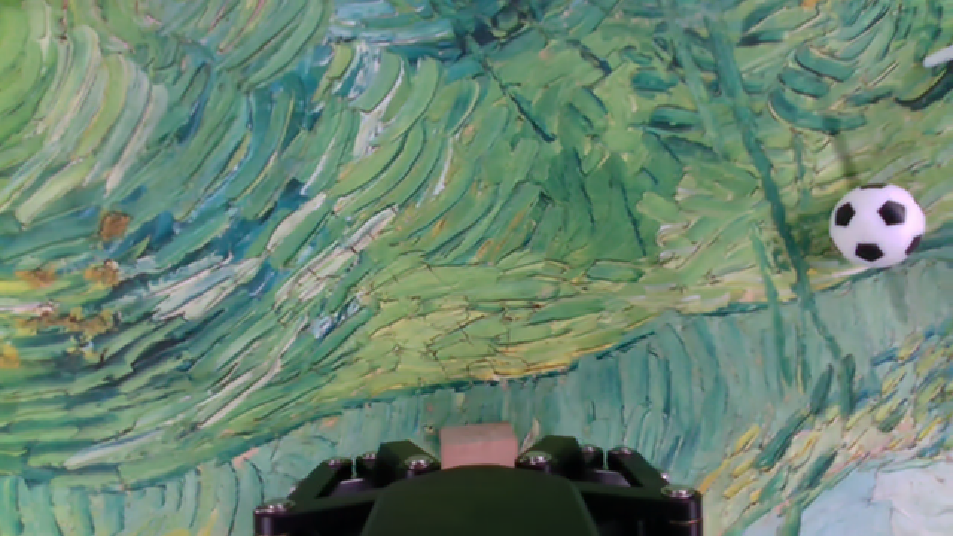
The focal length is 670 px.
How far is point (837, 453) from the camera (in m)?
0.307
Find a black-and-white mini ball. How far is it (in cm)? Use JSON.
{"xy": [879, 221], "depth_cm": 27.2}
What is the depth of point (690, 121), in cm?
29.8
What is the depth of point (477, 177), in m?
0.292
